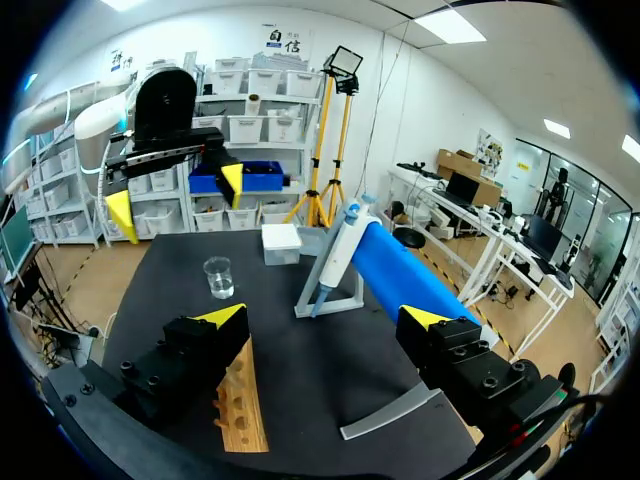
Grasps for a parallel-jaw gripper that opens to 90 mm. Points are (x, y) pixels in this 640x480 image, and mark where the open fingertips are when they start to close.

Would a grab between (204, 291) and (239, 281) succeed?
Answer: No

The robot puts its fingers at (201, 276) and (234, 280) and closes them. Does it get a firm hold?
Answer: Yes

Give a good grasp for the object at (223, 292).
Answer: [[201, 277], [236, 270]]

